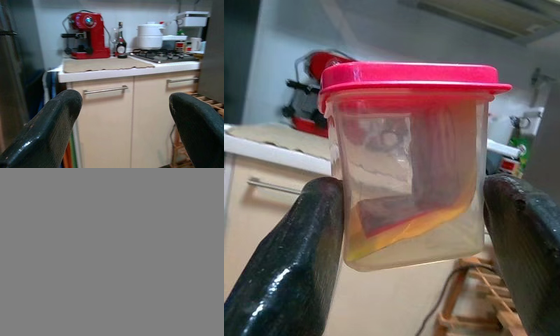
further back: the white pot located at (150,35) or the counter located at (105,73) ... the white pot
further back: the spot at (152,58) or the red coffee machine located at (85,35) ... the red coffee machine located at (85,35)
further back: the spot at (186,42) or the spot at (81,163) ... the spot at (186,42)
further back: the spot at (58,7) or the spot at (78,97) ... the spot at (58,7)
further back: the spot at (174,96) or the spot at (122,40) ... the spot at (122,40)
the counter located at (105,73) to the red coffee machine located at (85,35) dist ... 466 millimeters
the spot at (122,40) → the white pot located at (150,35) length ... 211 millimeters
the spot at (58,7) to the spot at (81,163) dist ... 1011 millimeters
